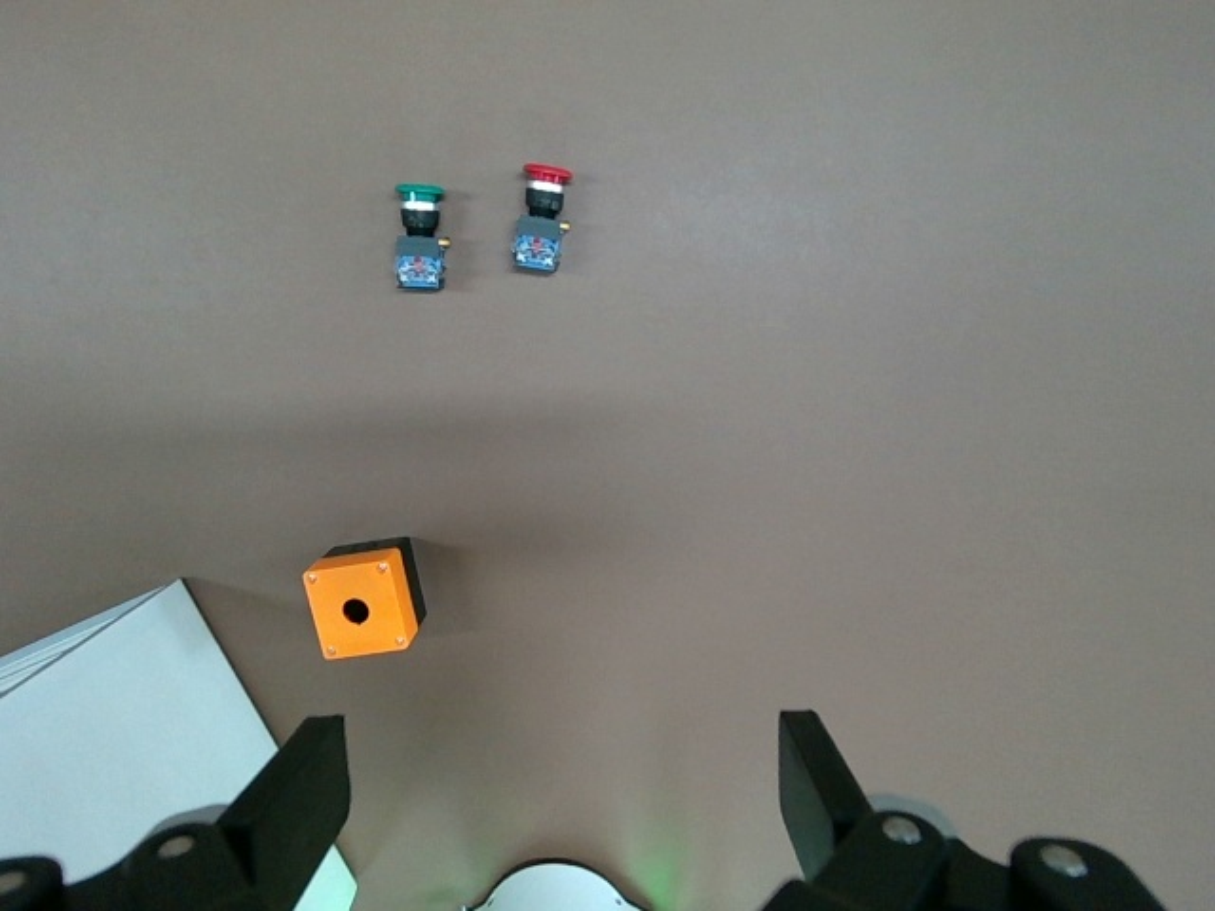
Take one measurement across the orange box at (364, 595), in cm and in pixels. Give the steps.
Actual size ≈ 9.1 cm
Edge pixels: (353, 545), (376, 651)
Size in the image = √((376 − 353)² + (651 − 545)²) = 108 px
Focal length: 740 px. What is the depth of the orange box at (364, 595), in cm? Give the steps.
Distance from the camera = focal length × actual size ÷ size in the image = 740 × 9.1 ÷ 108 = 62.4 cm
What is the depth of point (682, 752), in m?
0.690
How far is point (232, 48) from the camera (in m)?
0.559
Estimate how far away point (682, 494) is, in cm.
63.4
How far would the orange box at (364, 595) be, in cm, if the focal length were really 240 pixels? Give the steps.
Distance from the camera = focal length × actual size ÷ size in the image = 240 × 9.1 ÷ 108 = 20.2 cm
